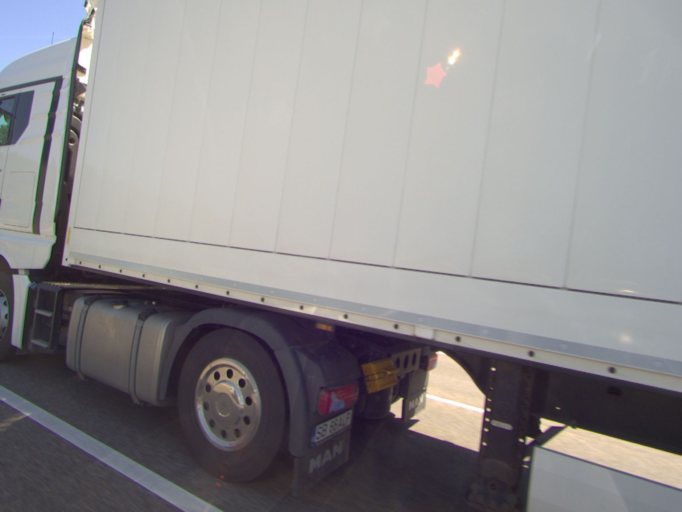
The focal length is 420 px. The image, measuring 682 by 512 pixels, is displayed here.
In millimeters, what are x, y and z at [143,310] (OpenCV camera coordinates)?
(-1680, 449, 3522)

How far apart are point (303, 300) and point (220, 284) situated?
701 millimetres

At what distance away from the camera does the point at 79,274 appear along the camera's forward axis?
373 centimetres

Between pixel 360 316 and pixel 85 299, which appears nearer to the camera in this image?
pixel 360 316

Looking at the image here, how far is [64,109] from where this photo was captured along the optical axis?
13.1 ft

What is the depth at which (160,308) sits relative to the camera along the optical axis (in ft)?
12.0

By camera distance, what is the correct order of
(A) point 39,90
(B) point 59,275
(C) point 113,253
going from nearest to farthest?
(C) point 113,253, (B) point 59,275, (A) point 39,90

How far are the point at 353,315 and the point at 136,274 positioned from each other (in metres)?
1.98

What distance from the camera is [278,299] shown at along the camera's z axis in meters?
2.55

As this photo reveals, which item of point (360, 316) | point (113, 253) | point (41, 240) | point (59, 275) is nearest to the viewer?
point (360, 316)

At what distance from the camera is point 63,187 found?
158 inches

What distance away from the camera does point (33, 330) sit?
3993mm

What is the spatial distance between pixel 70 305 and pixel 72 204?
0.91 meters

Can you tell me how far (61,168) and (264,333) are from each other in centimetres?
272

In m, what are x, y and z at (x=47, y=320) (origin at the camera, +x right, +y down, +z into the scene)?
(-2.87, 0.61, 4.02)

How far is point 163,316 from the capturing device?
3375mm

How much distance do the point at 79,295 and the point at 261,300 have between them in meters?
2.20

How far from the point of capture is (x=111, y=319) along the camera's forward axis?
12.1 ft

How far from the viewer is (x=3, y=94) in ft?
14.0

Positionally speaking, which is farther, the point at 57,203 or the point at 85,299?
the point at 57,203

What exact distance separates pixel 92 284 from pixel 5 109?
250 cm

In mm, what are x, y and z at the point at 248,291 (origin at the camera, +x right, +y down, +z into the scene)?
(-597, 219, 2681)
